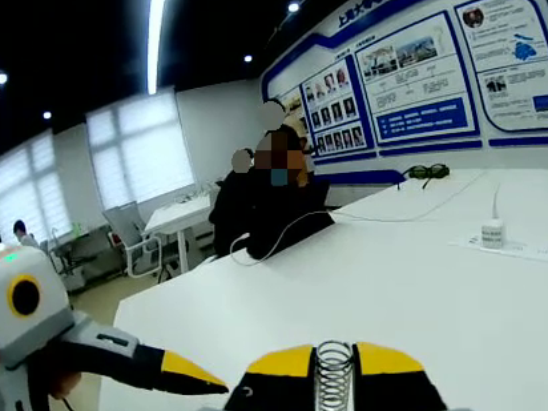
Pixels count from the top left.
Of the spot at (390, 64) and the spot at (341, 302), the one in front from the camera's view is the spot at (341, 302).
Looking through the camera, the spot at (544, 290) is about 0.2 metres away.
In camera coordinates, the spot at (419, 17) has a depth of 1.7 metres.
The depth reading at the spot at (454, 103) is 1.8 metres.
